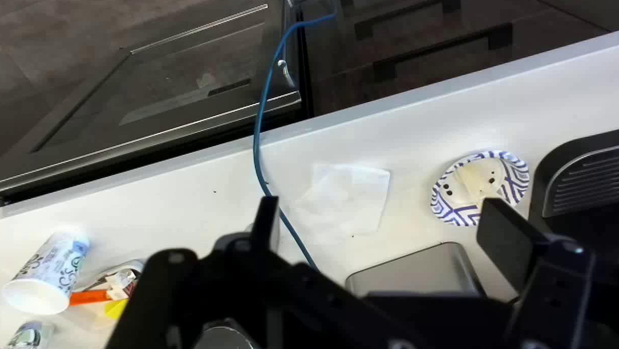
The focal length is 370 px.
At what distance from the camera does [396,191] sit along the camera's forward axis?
24.46 inches

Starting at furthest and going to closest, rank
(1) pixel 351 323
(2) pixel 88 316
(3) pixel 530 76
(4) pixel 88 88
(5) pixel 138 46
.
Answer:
1. (5) pixel 138 46
2. (4) pixel 88 88
3. (2) pixel 88 316
4. (3) pixel 530 76
5. (1) pixel 351 323

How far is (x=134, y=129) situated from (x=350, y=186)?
1.312ft

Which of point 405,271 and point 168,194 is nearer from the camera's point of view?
point 168,194

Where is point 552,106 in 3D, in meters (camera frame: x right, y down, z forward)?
(0.350, -0.098, 0.536)

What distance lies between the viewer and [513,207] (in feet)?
2.01

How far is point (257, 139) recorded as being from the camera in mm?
565

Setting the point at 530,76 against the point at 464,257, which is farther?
the point at 464,257

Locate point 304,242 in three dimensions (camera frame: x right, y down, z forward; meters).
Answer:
(-0.010, 0.126, 0.689)

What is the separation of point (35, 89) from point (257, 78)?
4.740 ft

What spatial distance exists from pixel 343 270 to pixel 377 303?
0.67 meters

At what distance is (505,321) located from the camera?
0.09 metres

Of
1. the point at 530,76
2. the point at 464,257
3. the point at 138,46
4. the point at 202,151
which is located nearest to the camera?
the point at 530,76

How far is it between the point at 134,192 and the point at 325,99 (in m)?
0.39

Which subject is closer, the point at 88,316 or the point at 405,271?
the point at 405,271

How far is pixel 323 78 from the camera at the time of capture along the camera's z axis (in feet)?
2.64

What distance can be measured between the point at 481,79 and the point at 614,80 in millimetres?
182

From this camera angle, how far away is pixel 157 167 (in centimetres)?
60.8

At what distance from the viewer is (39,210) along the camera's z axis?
628mm

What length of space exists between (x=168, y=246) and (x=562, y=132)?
2.242 feet

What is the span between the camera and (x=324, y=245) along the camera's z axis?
69.4 centimetres

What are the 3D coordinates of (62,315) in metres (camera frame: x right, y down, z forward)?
(-0.541, 0.308, 0.814)

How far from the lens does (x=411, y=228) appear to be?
67.5 cm
